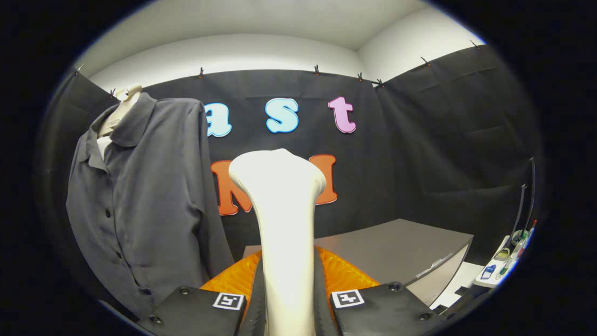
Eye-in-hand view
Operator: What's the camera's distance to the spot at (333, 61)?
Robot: 1.91 meters
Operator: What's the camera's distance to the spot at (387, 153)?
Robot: 1.20 meters
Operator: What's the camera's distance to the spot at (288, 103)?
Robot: 1.03 meters
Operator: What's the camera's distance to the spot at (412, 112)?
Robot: 1.05 meters
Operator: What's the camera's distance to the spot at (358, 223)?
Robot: 1.06 meters
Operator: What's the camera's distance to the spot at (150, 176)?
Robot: 0.21 meters
